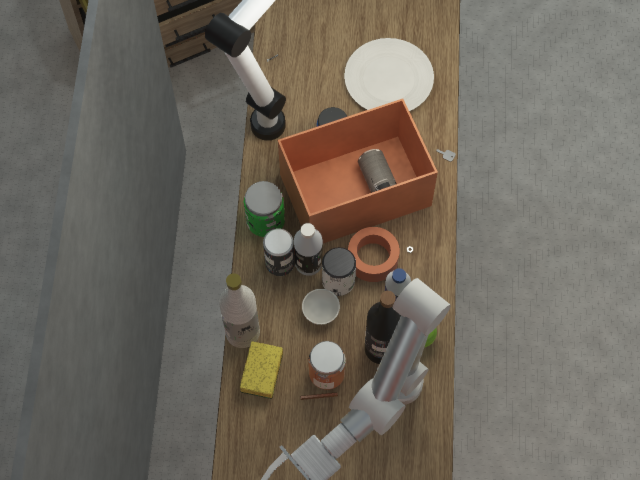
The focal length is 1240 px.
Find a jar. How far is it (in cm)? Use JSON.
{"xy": [264, 208], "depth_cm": 272.9}
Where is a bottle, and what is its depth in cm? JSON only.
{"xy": [380, 326], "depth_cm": 252.3}
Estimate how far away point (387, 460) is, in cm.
262.1
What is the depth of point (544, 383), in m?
3.636
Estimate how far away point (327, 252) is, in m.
2.699
